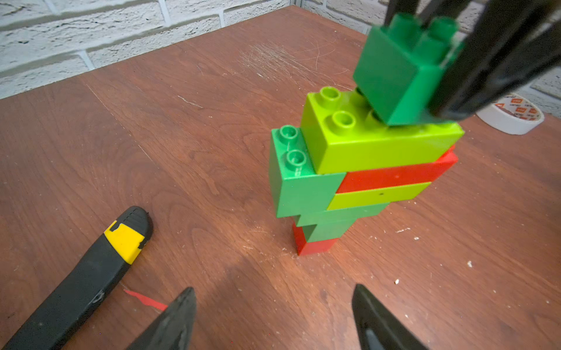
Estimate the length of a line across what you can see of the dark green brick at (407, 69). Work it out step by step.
True span ≈ 3.1 cm
Edge pixels: (359, 60), (442, 76)
Span in the image = √((442 - 359)² + (76 - 60)²) = 85 px
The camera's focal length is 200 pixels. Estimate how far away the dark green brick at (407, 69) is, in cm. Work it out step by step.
Depth = focal length × true span / span in the image = 200 × 3.1 / 85 = 7.3 cm
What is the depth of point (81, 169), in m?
0.241
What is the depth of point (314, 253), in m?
0.204
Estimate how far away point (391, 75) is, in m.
0.068
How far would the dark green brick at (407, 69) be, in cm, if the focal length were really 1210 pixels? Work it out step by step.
Depth = focal length × true span / span in the image = 1210 × 3.1 / 85 = 44.1 cm
